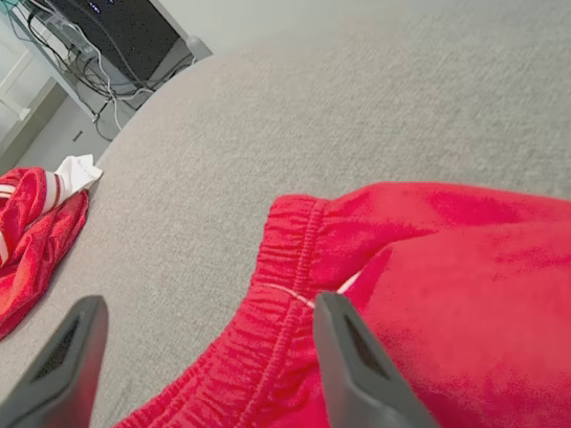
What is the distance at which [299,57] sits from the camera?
38.1 cm

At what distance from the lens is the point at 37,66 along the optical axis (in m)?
2.639

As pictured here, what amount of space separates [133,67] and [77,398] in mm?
1921

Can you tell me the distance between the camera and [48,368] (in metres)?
0.078

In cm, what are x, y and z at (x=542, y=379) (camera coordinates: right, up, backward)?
(4.5, -3.0, -9.7)

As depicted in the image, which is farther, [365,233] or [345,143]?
[345,143]

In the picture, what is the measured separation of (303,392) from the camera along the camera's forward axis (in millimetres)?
138

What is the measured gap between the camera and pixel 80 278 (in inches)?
13.92

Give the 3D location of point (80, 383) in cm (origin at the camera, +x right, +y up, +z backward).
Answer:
(-3.3, -2.7, -7.7)

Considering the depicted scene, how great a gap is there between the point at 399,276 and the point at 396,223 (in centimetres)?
2.2

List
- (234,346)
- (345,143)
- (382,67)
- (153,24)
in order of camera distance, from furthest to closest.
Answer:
1. (153,24)
2. (382,67)
3. (345,143)
4. (234,346)

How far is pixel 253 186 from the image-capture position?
0.288 metres

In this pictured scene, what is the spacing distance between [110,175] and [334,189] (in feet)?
0.925

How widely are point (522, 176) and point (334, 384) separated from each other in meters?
0.129

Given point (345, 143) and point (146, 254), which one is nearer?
point (345, 143)

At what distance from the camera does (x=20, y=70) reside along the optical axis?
2.604 meters

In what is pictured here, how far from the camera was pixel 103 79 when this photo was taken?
1.867 meters

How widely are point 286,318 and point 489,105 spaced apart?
0.134 m

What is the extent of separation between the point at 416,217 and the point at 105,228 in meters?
0.289

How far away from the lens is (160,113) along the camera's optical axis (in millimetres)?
485

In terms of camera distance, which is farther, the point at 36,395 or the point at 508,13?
the point at 508,13

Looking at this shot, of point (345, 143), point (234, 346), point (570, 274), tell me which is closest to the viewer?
point (570, 274)

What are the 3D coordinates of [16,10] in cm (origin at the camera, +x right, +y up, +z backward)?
(-88.5, 67.4, -165.0)
